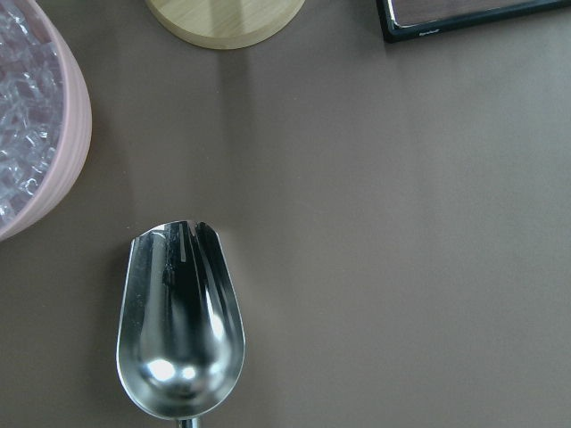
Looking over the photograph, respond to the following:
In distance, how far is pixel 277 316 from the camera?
0.343 meters

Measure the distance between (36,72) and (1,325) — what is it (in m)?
0.215

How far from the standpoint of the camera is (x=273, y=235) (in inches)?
13.55

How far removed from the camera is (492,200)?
1.106 feet

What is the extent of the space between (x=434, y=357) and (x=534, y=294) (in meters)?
0.096

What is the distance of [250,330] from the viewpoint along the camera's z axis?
1.129ft

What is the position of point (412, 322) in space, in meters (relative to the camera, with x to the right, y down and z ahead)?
(0.103, 0.090, 0.339)

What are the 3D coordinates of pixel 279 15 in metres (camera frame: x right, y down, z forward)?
(-0.006, -0.161, 0.337)

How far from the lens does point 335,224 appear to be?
0.342 m

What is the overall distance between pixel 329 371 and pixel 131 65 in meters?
0.307

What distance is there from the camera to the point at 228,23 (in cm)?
33.8

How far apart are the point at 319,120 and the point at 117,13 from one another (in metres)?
0.196

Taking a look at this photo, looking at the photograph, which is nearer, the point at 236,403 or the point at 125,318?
the point at 125,318

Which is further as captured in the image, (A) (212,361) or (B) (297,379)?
(B) (297,379)

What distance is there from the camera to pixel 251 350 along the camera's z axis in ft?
1.128

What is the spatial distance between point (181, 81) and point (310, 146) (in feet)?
0.403

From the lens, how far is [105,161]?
0.351 metres

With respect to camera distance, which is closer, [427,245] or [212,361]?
[212,361]

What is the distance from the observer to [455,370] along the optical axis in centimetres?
33.7

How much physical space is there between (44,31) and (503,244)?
382mm

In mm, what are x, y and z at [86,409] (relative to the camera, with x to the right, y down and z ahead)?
(-169, 167, 348)
